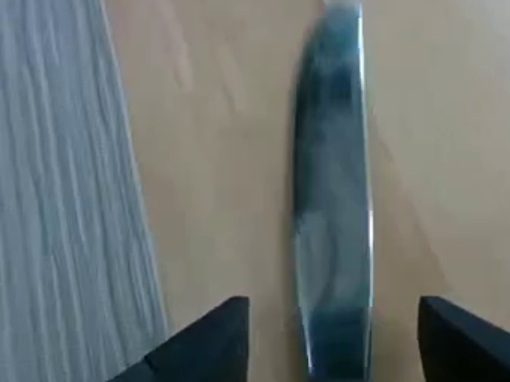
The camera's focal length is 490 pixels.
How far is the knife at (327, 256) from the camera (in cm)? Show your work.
Physical size ≈ 2.0 cm
Edge pixels: (294, 257), (373, 255)
Size in pixels = √((373 - 294)² + (257 - 255)²) = 79 px
Distance = focal length × physical size / size in pixels = 490 × 2.0 / 79 = 12.4 cm
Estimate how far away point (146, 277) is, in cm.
13.1
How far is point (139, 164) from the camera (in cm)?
14.0
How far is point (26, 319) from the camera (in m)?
0.13
